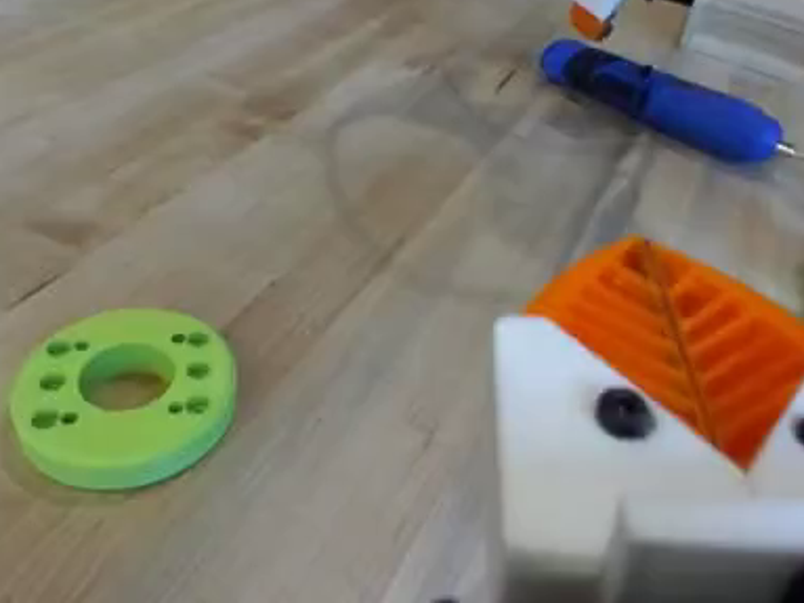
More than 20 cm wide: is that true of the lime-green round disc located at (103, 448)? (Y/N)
N.
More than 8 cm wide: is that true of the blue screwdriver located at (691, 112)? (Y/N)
N.
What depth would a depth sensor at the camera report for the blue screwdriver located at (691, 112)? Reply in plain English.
About 58.2 cm from the camera.
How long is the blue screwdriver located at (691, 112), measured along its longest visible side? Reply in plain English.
Maybe 22.4 cm.
